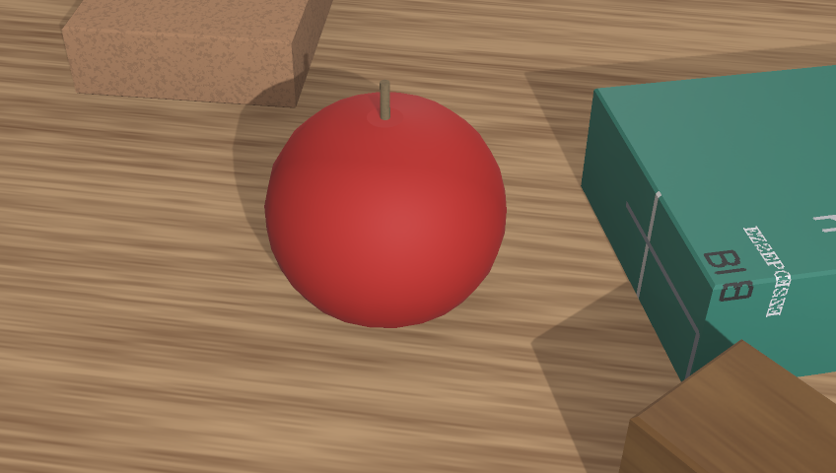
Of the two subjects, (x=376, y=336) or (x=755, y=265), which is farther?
(x=376, y=336)

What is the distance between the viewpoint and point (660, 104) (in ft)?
1.028

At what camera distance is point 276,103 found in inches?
14.84

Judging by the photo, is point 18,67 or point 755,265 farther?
point 18,67

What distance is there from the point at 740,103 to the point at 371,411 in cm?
14.0

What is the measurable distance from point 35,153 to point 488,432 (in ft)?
0.605

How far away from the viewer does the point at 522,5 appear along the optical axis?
0.438 metres

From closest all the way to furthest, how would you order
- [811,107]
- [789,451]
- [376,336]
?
[789,451] < [376,336] < [811,107]

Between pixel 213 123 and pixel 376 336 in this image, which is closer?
pixel 376 336

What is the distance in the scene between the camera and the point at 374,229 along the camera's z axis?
257 mm

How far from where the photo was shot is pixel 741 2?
442mm

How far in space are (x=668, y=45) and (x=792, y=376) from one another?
0.687 feet

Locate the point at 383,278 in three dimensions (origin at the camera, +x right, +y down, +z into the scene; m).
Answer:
(-0.008, 0.010, 0.261)

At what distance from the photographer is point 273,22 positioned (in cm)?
37.0

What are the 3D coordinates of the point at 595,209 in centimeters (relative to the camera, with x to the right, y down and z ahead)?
(5.5, -0.8, 33.2)

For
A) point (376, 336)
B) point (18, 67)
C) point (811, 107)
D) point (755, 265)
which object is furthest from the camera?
point (18, 67)

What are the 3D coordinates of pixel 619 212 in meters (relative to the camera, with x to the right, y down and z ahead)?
(0.058, -0.007, 0.311)

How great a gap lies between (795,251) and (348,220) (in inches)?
4.29

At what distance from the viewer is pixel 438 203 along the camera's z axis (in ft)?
0.850

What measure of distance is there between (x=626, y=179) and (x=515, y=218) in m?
0.043

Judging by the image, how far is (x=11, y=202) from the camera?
336mm

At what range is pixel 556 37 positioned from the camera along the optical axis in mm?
418

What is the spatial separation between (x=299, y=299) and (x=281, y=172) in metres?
0.046
